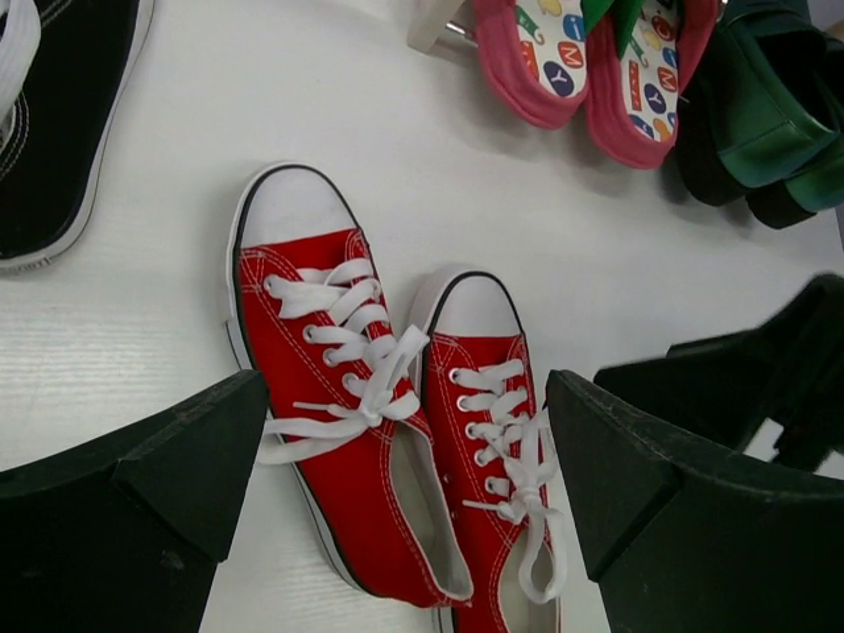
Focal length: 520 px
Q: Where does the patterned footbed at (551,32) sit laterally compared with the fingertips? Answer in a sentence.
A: I'd say 9.7 centimeters right.
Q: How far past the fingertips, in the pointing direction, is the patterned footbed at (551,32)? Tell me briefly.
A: 30.9 centimeters in the pointing direction.
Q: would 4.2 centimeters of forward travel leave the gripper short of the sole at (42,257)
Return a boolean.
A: true
